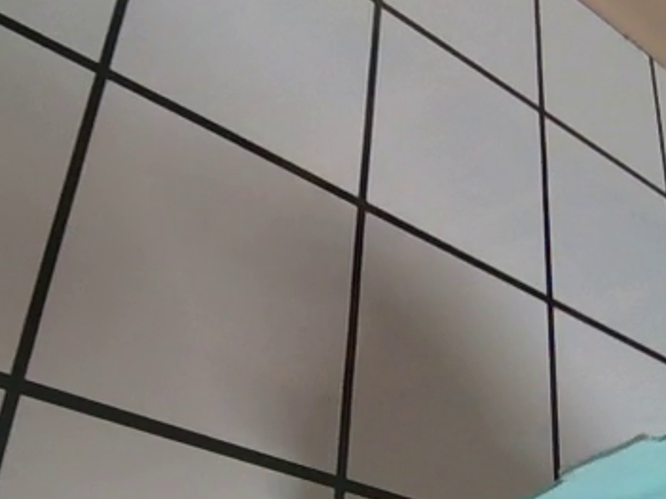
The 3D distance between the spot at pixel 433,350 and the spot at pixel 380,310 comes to 2.5 centimetres.
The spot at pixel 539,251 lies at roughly 32.9 centimetres from the camera.
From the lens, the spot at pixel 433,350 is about 26.6 centimetres away.
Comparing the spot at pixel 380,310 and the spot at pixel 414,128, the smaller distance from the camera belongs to the spot at pixel 380,310.
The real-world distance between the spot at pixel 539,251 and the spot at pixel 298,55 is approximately 13.1 centimetres.
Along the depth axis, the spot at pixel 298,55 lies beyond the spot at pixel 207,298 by 6.5 centimetres.
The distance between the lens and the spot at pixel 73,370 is 18.1 centimetres.
